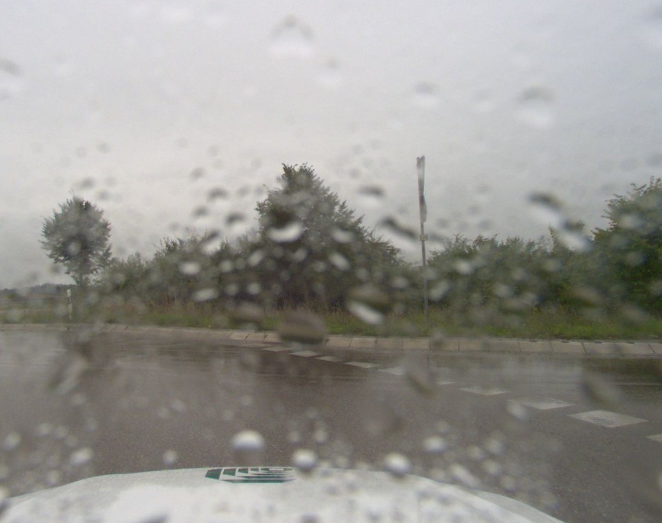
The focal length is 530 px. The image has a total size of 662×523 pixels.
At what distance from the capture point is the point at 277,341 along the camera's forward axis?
37.2 feet

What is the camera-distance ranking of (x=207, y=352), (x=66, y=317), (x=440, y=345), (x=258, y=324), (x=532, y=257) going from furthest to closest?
(x=532, y=257) → (x=207, y=352) → (x=66, y=317) → (x=258, y=324) → (x=440, y=345)

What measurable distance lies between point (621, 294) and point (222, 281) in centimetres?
1397

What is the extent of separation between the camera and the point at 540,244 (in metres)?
25.8

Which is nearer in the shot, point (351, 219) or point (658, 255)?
point (658, 255)

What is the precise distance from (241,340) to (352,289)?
28.4ft

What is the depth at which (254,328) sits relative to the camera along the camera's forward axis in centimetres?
1277

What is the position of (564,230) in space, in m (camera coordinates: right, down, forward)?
(11.18, -1.51, 28.58)

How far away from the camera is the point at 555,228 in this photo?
2835 centimetres

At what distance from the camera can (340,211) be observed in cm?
2037

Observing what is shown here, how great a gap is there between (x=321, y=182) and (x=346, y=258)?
3595 mm

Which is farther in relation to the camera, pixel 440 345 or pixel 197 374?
pixel 440 345

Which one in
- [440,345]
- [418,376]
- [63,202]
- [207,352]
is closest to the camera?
[418,376]

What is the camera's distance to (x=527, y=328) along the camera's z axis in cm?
1131

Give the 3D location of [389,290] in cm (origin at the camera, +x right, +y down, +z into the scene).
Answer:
(204, 109, 2077)

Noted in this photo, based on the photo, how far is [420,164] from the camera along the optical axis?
478 inches

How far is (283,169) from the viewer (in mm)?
19513

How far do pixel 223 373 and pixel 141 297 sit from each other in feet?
52.2

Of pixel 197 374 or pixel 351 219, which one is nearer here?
pixel 197 374

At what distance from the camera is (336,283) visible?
59.3 ft

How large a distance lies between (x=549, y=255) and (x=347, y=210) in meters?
11.0

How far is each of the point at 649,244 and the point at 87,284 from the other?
23.2m

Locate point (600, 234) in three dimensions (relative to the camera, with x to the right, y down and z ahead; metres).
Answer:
(8.22, -0.84, 18.35)
